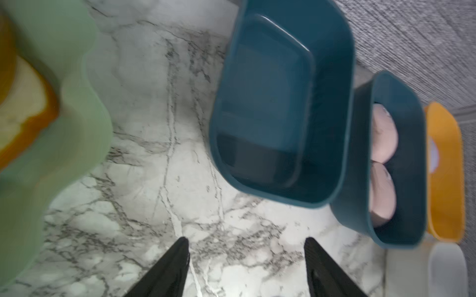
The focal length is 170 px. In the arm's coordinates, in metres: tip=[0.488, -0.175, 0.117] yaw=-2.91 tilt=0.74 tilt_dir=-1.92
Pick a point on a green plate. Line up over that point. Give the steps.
Green plate: pixel (55, 27)
Going straight down, the gripper lands at: (202, 211)
Error right in the image: about -0.112 m
Error up in the image: about 0.129 m
Image right, in the arm's axes = (cos(yaw), sin(yaw)) = (cos(-2.91), sin(-2.91)) = (-0.973, -0.230)
Image up, in the arm's axes = (-sin(yaw), cos(yaw)) = (0.230, -0.973)
Move = error right * image right + error up * image up = -0.112 * (-0.973, -0.230) + 0.129 * (0.230, -0.973) = (0.139, -0.100) m
Target = tip + move = (0.488, -0.175) + (0.139, -0.100) = (0.627, -0.275) m
Length of the move = sqrt(0.139^2 + (-0.100)^2) = 0.171 m
Lined up before the move (within 0.02 m)? 0.171 >= 0.02, so no
